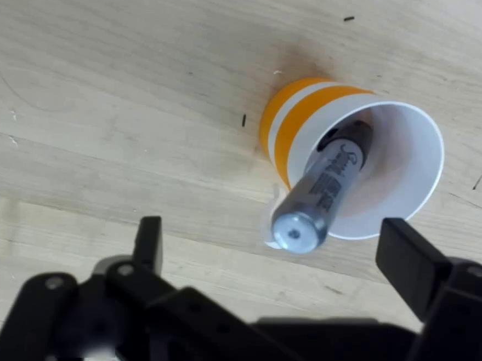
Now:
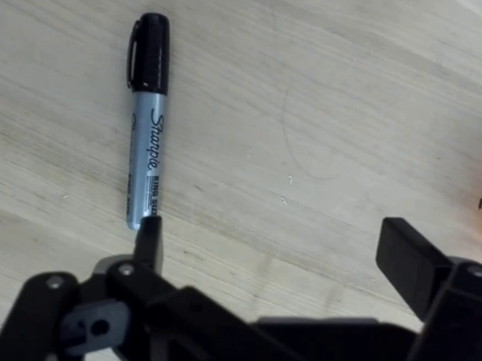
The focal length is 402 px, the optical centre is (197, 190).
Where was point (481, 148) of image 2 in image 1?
[240, 57]
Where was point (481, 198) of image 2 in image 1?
[244, 113]
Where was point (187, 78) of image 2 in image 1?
out of view
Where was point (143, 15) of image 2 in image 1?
out of view
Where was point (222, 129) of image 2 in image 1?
out of view
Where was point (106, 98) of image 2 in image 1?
out of view
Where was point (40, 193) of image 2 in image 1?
out of view
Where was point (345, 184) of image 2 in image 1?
[84, 114]
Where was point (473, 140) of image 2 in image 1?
[229, 47]
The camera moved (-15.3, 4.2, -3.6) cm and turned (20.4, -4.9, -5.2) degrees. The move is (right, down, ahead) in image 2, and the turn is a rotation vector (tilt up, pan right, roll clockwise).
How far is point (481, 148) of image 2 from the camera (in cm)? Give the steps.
Same point in image 1: (240, 57)
Lens distortion: small
Without the rotation = (240, 57) rotated by (-20.4, 4.9, 5.2) degrees = (278, 210)
Shift in x = 278 − 481 = -203 px
Pixels from centre = 278 − 197 = 81 px
Depth = (focal length × move right − pixels from centre × move ahead) / shift = (402 × (-15.3) − 81 × (-3.6)) / (-203) = (-6150.6 − (-291.6)) / (-203) = -5859 / (-203) = 28.9 cm
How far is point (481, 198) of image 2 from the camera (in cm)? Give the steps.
Same point in image 1: (244, 113)
Lens distortion: small
Without the rotation = (244, 113) rotated by (-20.4, 4.9, 5.2) degrees = (280, 264)
Shift in x = 280 − 481 = -201 px
Pixels from centre = 280 − 197 = 83 px
Depth = (focal length × move right − pixels from centre × move ahead) / shift = (402 × (-15.3) − 83 × (-3.6)) / (-201) = (-6150.6 − (-298.8)) / (-201) = -5851.8 / (-201) = 29.1 cm
